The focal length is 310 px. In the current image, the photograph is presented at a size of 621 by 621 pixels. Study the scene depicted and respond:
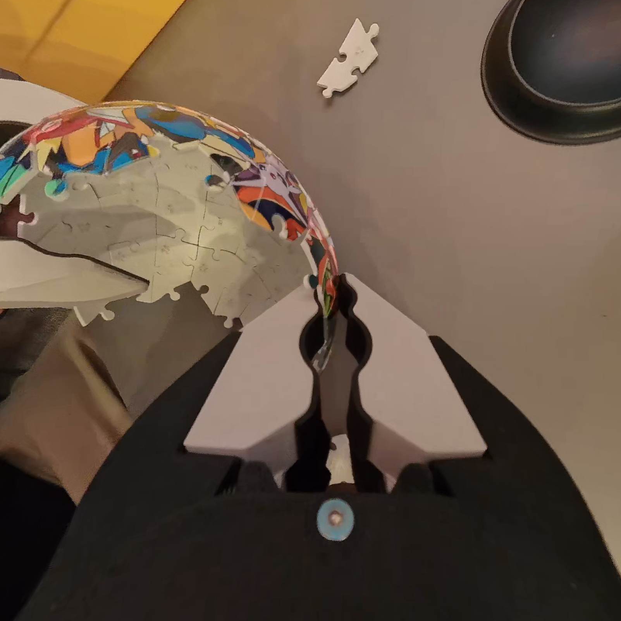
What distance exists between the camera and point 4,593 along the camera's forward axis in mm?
219

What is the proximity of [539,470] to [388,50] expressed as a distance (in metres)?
0.21

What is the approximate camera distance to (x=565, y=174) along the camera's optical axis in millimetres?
136

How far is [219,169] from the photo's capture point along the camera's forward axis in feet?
0.33

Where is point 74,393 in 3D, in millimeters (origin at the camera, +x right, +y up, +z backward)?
(-204, -71, -291)

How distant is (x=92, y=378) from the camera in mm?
292

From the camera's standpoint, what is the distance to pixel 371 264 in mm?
174

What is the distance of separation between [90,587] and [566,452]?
0.17 metres

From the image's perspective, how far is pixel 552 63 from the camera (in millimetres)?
128

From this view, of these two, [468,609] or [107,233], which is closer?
[468,609]

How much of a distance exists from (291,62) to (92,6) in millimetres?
136

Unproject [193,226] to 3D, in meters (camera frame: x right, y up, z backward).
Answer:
(-0.056, 0.041, -0.155)

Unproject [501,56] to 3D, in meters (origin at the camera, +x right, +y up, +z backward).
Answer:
(0.091, 0.121, -0.140)

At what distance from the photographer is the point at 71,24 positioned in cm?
21.5

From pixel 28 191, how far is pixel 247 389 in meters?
0.11

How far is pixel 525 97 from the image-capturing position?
135mm

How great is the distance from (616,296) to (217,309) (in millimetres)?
206

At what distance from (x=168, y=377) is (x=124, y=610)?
205 mm

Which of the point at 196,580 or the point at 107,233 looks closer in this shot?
the point at 196,580

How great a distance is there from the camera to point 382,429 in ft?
0.22
